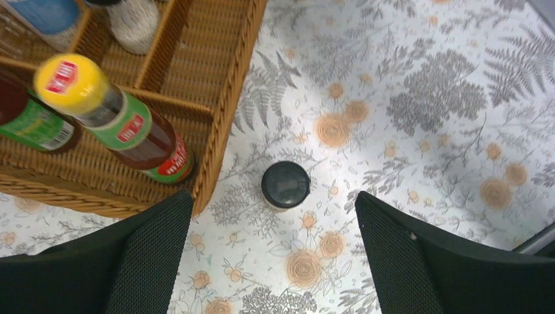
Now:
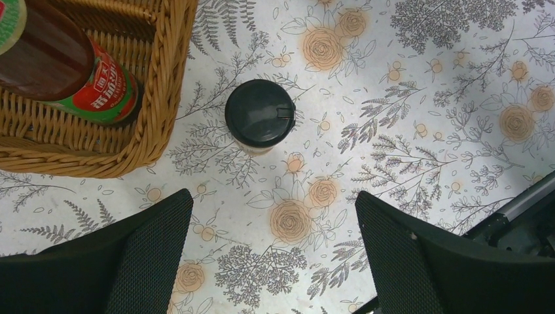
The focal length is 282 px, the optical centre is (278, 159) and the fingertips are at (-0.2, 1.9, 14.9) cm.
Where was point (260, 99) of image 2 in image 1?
[286, 175]
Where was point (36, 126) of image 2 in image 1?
[116, 182]
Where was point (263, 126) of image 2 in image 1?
[287, 193]
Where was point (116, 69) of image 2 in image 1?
[184, 146]
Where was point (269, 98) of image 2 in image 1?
[292, 174]
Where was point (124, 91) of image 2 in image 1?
[186, 161]
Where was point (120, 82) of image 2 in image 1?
[185, 155]
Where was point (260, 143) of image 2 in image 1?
[284, 205]
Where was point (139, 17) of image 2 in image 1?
[202, 111]
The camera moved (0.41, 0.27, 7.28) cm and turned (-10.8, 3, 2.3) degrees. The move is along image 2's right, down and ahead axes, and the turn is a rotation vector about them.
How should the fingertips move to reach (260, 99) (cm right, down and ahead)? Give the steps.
Same point in image 1: (286, 175)
Lens distortion: small, but there's too little parallax to triangulate reliably
Depth ≈ 16.3 cm
Right of the camera = (x - centre x) × depth / focal length = (260 - 278) × 16.3 / 282 = -1.0 cm
Down from the camera = (y - centre y) × depth / focal length = (99 - 159) × 16.3 / 282 = -3.5 cm
From the fingertips = (right, down, depth) - fingertips = (-1.0, -3.5, 16.3) - (-0.2, 1.9, 14.9) = (-0.8, -5.4, 1.4) cm
Between the fingers? no
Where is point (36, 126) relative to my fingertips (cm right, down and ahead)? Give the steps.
Same point in image 1: (116, 182)
Lens distortion: small
Without the rotation = (116, 182) rotated by (10.8, -3, -2.3) degrees = (96, 136)
Parallax in x = 96 - 36 = 60 px
Pixels from centre = 96 - 278 = -182 px
Depth = (focal length × move right - pixels from centre × move ahead) / parallax = (282 × 0.41 - (-182) × 7.28) / 60 = (115.62 - (-1324.96)) / 60 = 1440.58 / 60 = 24.0 cm
Right of the camera ≈ -20.9 cm
Down from the camera ≈ -2.9 cm
From the fingertips = (right, down, depth) - fingertips = (-20.9, -2.9, 24.0) - (-0.2, 1.9, 14.9) = (-20.7, -4.8, 9.1) cm
Between the fingers? no
